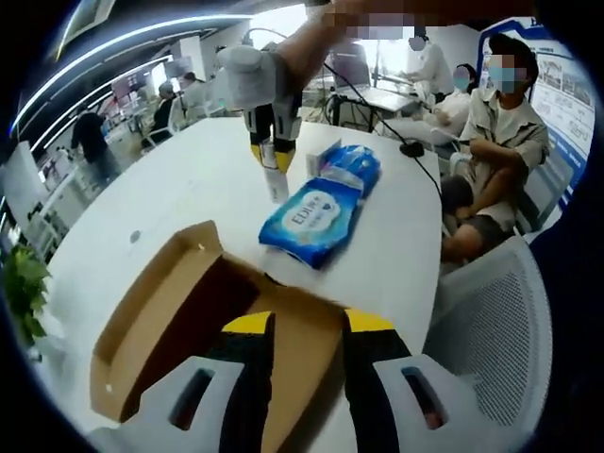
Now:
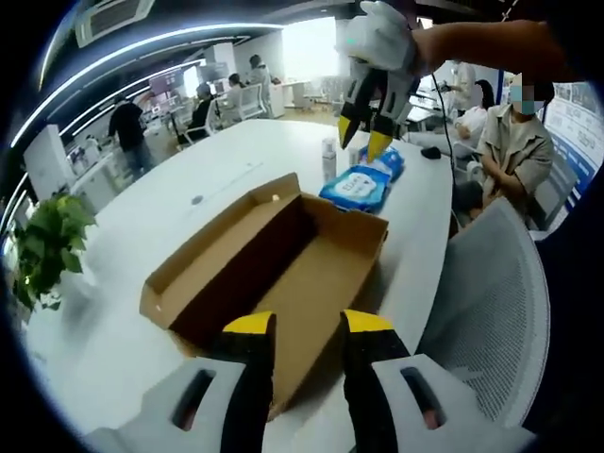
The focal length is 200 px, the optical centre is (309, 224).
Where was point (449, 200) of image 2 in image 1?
[438, 218]
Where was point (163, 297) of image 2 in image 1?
[112, 370]
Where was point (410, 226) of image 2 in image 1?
[386, 268]
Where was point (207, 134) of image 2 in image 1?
[170, 135]
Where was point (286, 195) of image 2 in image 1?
[209, 249]
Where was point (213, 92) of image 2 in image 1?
[177, 89]
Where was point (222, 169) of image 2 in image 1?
[163, 190]
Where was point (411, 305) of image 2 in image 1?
hidden
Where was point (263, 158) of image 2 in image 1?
[207, 171]
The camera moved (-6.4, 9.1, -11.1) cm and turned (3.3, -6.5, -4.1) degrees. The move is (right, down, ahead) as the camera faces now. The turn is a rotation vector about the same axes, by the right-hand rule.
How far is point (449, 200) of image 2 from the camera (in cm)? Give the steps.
In image 1: (438, 218)
Lens distortion: too large to triangulate
Depth by eye ≈ 43.9 cm
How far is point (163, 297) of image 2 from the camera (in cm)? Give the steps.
In image 1: (112, 370)
Lens distortion: too large to triangulate
Depth by eye ≈ 24.8 cm
